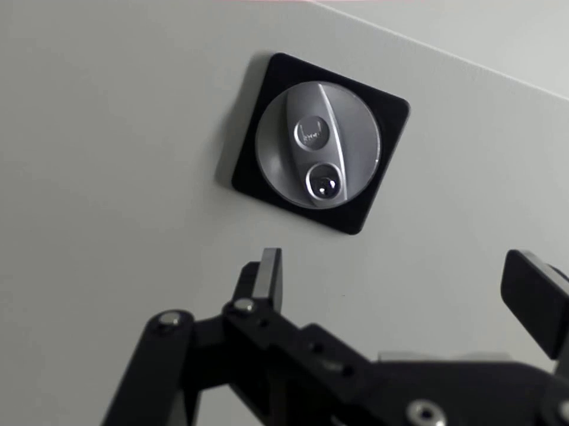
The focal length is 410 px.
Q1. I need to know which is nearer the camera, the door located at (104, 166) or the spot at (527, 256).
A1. the spot at (527, 256)

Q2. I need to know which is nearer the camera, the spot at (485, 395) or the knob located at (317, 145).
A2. the spot at (485, 395)

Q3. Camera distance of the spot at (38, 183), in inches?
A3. 11.8 in

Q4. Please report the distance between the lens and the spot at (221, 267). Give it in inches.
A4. 11.6 in

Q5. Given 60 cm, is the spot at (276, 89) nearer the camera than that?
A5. yes

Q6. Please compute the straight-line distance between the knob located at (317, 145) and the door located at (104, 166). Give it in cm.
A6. 15.1 cm

